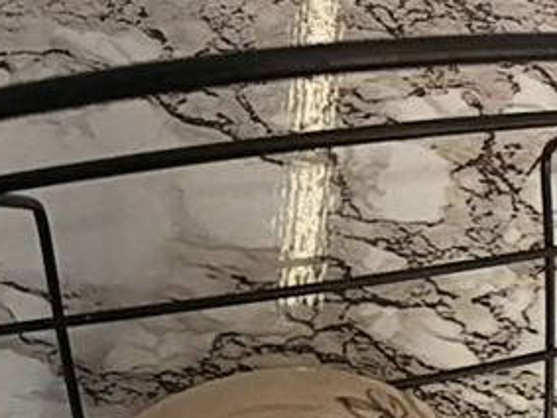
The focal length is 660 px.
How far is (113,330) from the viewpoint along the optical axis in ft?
0.537

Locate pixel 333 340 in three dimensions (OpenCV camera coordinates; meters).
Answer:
(0.015, 0.034, 0.171)

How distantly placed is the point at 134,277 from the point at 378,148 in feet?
0.233

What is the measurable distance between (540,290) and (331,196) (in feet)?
0.220

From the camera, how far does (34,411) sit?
161 millimetres

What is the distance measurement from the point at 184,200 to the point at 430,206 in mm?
65

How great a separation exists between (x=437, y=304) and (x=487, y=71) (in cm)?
6.5

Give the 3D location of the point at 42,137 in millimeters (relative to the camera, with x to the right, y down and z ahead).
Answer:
(-59, -19, 161)

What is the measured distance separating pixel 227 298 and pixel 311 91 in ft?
0.188

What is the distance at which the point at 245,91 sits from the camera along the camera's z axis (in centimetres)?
16.8

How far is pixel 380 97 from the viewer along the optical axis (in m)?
0.172

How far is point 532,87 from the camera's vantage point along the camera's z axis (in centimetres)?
17.8

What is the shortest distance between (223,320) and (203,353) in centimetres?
1.0

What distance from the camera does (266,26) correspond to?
0.551 feet

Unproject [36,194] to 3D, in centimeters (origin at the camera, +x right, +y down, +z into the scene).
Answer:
(-6.1, -0.4, 16.1)

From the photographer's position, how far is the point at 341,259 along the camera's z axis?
171 millimetres

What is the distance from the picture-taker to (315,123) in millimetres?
170

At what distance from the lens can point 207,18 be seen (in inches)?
6.53
